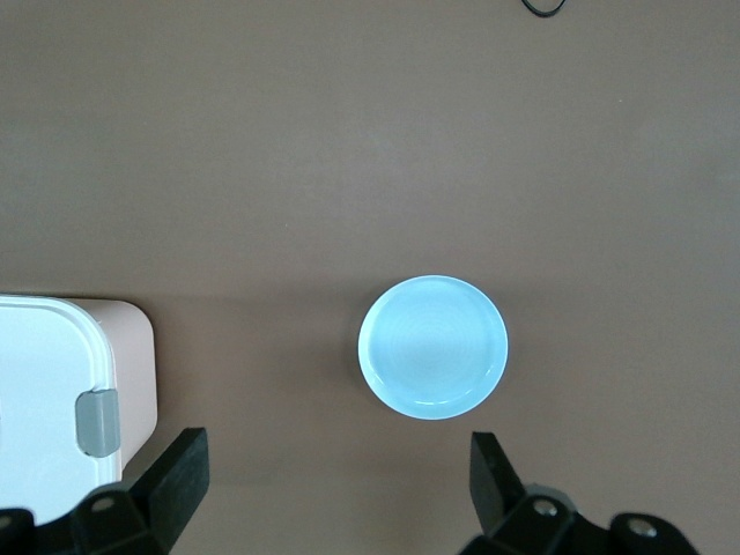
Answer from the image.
**Is rightward gripper motion going to take it away from the light blue plate near (433, 347)?
A) No
B) Yes**
A) No

**hey, in this photo is the light blue plate near (433, 347) on the left or right side of the white container near (78, 386)?
A) left
B) right**
B) right

